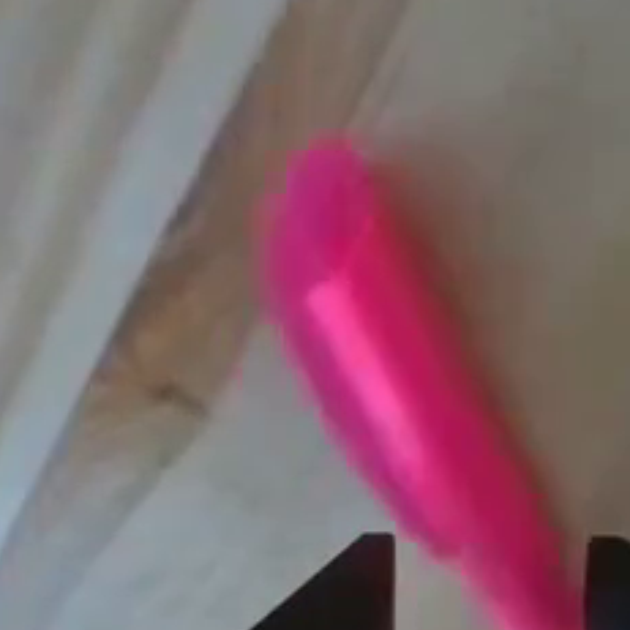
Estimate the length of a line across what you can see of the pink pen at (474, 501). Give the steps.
True size ≈ 1.7 cm
Edge pixels: (412, 534), (526, 474)
Apparent size = √((526 - 412)² + (534 - 474)²) = 129 px
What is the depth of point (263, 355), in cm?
11.0
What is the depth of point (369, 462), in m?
0.11
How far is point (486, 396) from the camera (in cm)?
10.8
